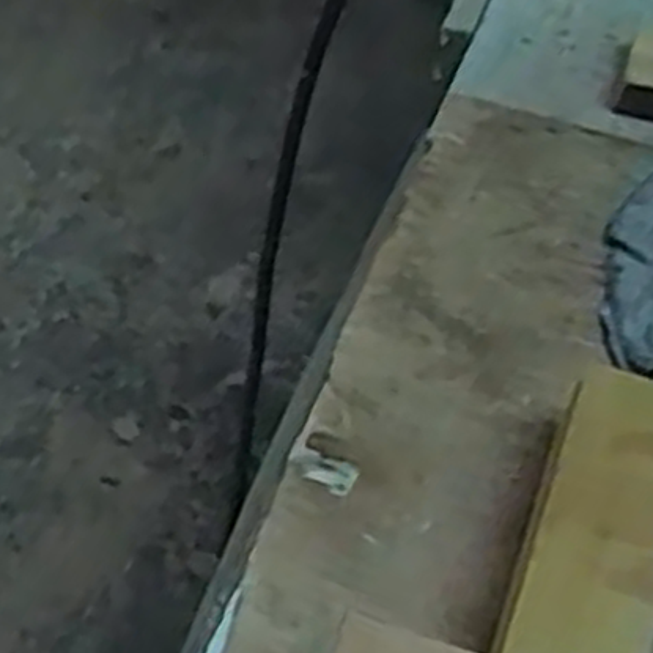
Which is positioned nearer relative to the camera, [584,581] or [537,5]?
[584,581]

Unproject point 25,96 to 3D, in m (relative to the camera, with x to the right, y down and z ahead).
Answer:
(-0.446, -0.340, 1.716)

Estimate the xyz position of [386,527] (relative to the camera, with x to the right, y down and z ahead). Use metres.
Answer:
(0.023, 0.080, 0.462)

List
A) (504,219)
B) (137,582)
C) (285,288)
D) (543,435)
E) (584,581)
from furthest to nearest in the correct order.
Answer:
(285,288) → (137,582) → (504,219) → (543,435) → (584,581)

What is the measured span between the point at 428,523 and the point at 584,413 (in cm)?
7.3

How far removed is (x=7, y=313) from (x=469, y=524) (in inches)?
42.97

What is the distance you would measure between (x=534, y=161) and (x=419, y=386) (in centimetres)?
13.7

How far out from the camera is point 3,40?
5.841 feet

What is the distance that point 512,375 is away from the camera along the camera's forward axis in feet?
1.645

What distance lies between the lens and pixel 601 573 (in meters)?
0.408

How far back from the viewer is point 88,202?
1.558 m

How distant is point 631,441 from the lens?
0.440m

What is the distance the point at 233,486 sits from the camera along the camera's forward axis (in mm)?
1317

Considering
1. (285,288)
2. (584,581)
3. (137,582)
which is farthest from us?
(285,288)

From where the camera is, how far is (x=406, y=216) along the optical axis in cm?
55.4

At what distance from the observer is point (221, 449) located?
4.432 feet

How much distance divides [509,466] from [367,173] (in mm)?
1013

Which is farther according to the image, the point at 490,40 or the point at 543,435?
the point at 490,40

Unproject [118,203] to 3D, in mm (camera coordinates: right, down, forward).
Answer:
(-277, -163, 1544)

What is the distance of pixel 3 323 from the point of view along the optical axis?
1434 mm

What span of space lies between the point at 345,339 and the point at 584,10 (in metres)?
0.246

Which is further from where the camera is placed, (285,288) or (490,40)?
(285,288)

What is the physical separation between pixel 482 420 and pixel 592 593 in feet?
0.346
